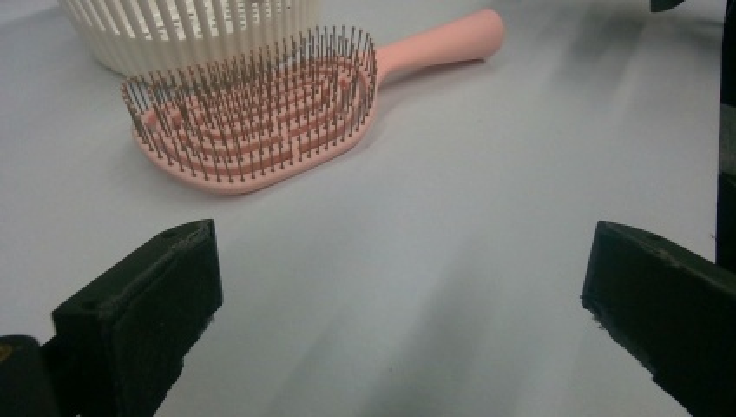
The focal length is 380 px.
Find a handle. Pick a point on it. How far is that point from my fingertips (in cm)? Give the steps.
Where the fingertips would meet: pixel (400, 233), depth ≈ 11.4 cm
Handle: pixel (466, 39), depth ≈ 23.5 cm
Forward = object depth - fingertip depth = 23.5 - 11.4 = 12.1 cm
Right of the fingertips ≈ 5.2 cm
Down from the fingertips ≈ -11.4 cm
Straight-line distance = √(forward² + right² + down²) = √(12.1² + 5.2² + (-11.4)²) = 17.4 cm
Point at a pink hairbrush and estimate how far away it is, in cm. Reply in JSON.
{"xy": [243, 119], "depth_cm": 18.5}
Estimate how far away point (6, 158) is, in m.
0.17
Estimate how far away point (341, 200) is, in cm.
17.9
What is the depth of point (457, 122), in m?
0.22
